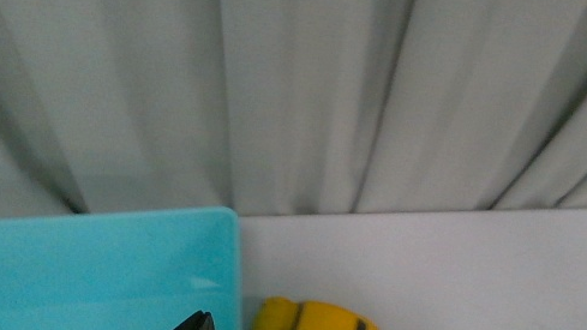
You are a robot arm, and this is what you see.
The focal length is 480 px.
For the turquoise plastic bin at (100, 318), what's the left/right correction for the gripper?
Estimate: 21.6 cm to the left.
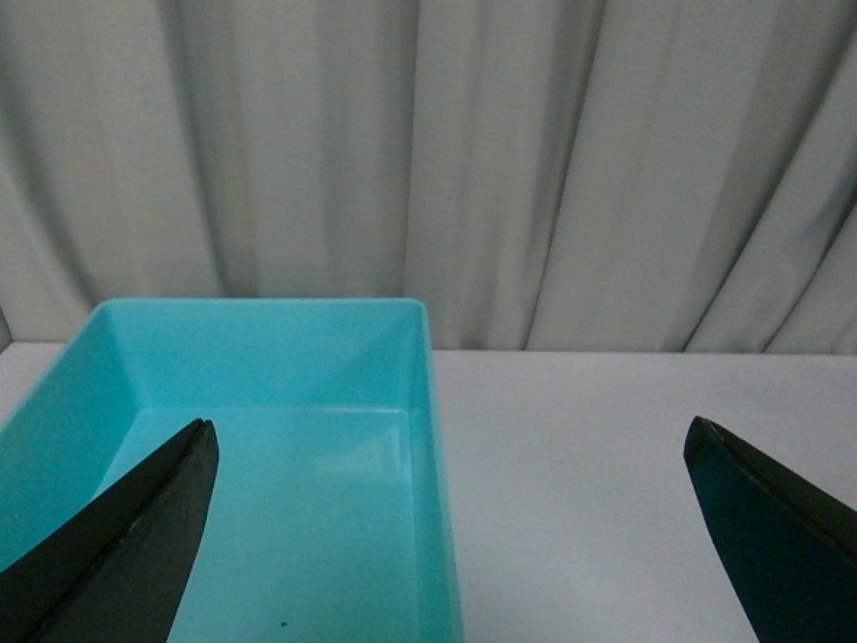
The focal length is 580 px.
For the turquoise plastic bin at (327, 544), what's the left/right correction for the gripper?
Estimate: 4.9 cm to the left.
